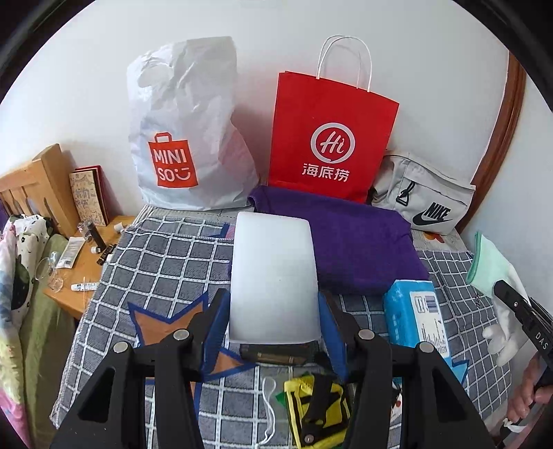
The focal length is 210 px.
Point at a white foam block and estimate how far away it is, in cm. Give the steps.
Position in the image: (273, 276)
Edges: (230, 277), (317, 279)
Apparent size = √((317 - 230)² + (279 - 277)²) = 87 px
Actual size ≈ 4.8 cm
Depth = focal length · actual size / apparent size = 210 · 4.8 / 87 = 11.6 cm
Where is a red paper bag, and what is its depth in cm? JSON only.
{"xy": [328, 138], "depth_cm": 35.4}
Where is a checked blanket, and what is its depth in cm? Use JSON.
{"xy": [166, 263], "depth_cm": 32.7}
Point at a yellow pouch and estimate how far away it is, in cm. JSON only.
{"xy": [317, 404], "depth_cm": 18.1}
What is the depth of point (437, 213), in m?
0.42
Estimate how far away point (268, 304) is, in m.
0.11
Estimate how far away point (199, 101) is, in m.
0.24
